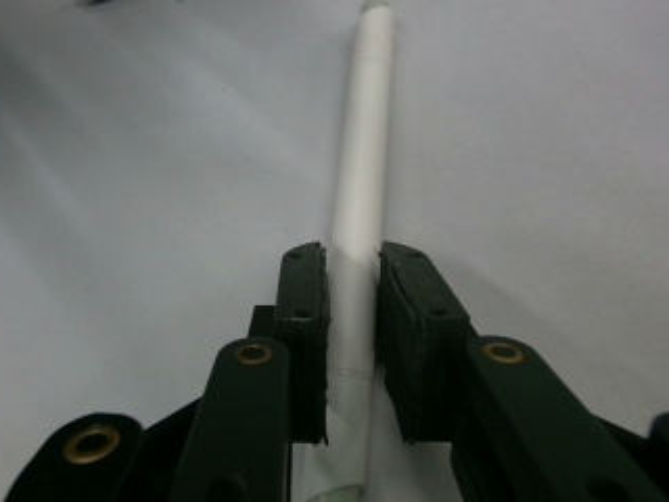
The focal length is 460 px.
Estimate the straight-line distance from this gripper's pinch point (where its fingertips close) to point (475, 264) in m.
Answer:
0.033

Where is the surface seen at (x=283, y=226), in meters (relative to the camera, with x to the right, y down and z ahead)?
(-0.014, -0.007, 0.126)

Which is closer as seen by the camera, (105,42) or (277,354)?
(277,354)

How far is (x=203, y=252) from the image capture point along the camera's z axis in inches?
4.91

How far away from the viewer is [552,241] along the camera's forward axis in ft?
0.387

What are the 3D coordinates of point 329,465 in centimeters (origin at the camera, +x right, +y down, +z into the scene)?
(-0.1, 3.8, 8.0)

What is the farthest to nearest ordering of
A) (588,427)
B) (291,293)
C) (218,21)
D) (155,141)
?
(218,21)
(155,141)
(291,293)
(588,427)

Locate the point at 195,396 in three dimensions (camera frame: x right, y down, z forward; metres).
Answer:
(-0.034, 0.035, 0.108)

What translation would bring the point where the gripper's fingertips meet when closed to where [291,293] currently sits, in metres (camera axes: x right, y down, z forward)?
(-0.011, 0.001, -0.034)

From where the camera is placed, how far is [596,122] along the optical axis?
0.434 ft

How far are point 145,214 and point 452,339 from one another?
0.324 feet

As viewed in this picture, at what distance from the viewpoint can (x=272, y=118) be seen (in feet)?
0.469

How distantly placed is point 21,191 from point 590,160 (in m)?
0.170

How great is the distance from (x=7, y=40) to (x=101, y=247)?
0.112 m

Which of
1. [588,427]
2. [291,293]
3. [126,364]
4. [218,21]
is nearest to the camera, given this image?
[588,427]

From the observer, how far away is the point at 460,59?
5.77 inches

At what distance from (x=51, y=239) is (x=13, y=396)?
0.045m

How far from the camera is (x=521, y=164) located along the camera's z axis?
5.06 inches

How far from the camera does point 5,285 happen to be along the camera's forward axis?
0.412ft

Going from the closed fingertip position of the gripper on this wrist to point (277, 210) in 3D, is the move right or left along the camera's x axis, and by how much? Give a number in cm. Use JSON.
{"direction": "left", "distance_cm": 2.0}

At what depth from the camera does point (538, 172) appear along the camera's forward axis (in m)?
0.127

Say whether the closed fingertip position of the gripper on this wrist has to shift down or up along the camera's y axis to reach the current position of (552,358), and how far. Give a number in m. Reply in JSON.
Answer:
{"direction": "down", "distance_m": 0.018}

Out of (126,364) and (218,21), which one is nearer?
(126,364)

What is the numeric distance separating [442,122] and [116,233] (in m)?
0.102

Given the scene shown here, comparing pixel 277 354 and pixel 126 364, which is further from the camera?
pixel 126 364

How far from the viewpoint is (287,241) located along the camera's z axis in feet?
0.407

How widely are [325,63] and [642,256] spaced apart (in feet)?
0.353
